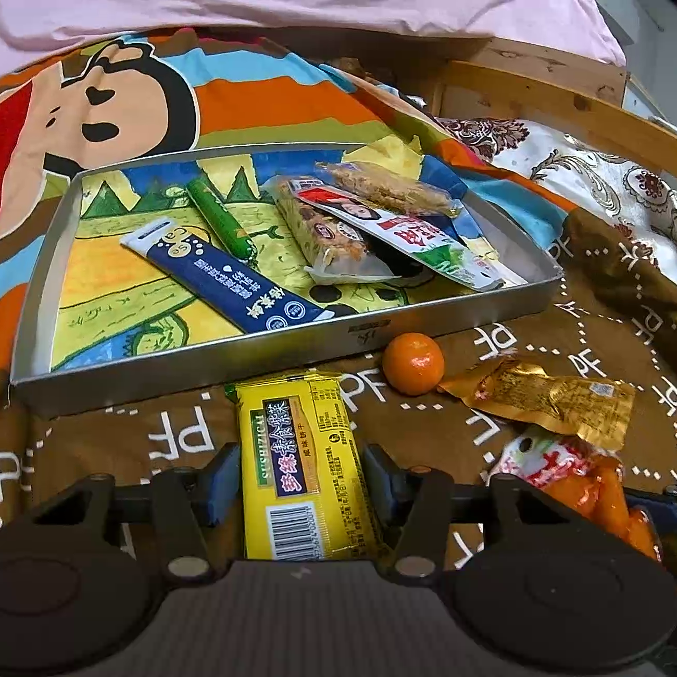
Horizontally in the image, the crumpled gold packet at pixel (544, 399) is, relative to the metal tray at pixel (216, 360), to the right.
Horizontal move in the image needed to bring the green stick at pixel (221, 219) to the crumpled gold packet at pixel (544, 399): right.
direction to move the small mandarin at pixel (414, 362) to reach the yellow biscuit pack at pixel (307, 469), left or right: left
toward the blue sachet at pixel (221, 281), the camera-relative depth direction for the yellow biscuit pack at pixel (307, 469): farther
